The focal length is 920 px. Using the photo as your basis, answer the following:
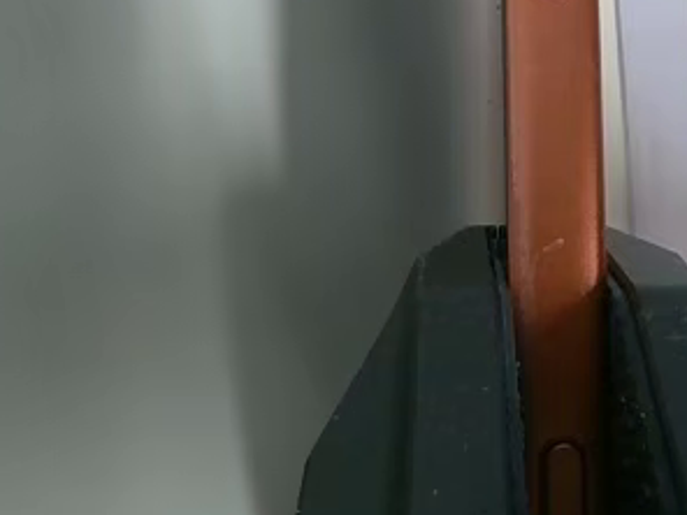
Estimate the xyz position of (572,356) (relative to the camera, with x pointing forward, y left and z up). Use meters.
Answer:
(0.075, -0.019, -0.008)

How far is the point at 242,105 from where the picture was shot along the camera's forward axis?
0.11m

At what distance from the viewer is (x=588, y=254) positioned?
0.07 metres

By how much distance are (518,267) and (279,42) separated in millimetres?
49

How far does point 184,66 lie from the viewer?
103mm

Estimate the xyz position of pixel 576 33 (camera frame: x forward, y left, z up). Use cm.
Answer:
(7.8, -2.0, 2.0)

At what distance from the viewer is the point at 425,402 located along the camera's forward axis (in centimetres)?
6.6

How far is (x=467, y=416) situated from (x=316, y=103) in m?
0.06

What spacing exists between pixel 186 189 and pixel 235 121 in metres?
0.01

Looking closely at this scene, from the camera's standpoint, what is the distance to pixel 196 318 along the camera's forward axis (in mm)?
100

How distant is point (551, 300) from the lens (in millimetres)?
75

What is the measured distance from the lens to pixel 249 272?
105 mm

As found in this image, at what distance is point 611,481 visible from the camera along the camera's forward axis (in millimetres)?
73

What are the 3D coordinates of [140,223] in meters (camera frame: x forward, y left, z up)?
(0.097, 0.021, 0.004)

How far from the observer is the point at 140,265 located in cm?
9.7
